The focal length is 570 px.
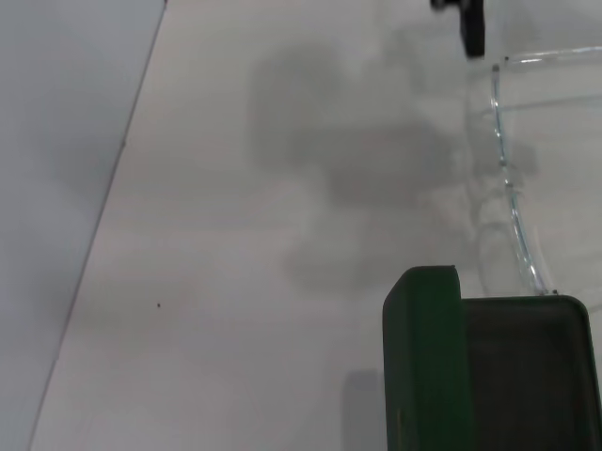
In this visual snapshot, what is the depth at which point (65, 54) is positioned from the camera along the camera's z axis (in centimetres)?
37.6

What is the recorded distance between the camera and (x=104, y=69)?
417 mm

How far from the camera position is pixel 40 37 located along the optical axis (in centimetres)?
35.5

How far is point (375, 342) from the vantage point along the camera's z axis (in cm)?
33.6

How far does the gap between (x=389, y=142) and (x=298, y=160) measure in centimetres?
6.4

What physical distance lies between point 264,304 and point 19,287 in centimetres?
15.3

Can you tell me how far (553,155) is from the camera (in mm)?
345

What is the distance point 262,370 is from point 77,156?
0.195m

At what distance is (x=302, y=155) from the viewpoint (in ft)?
1.316

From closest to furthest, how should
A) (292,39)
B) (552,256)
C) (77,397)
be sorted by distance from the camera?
1. (552,256)
2. (77,397)
3. (292,39)

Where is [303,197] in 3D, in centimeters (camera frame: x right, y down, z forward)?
(0.6, -2.1, 38.8)

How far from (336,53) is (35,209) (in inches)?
9.23

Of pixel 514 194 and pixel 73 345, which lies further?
pixel 73 345

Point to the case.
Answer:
(508, 376)

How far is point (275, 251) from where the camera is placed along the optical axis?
14.95 inches

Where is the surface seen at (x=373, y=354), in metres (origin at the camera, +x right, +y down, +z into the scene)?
(0.046, 0.074, 0.334)

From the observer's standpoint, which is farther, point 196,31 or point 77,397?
point 196,31

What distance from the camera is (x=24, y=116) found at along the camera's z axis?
0.347m
